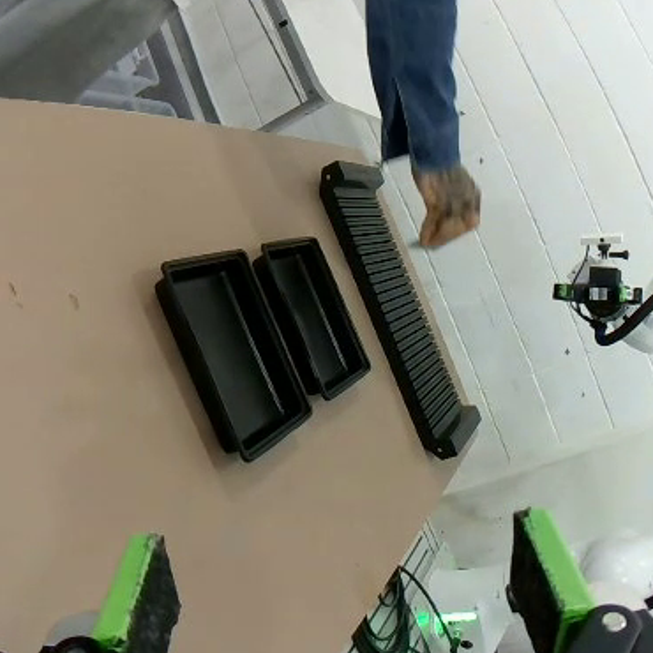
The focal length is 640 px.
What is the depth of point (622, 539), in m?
0.962
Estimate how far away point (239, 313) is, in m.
0.654
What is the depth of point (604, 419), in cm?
202.3
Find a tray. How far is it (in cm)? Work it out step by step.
Pixel: (210, 299)
Edge pixels: (194, 258), (273, 445)
Size in pixels = sqrt((273 - 194)^2 + (445 - 258)^2) = 203 px
True size ≈ 19.0 cm
Depth = focal length * true size / size in pixels = 640 * 19.0 / 203 = 59.9 cm
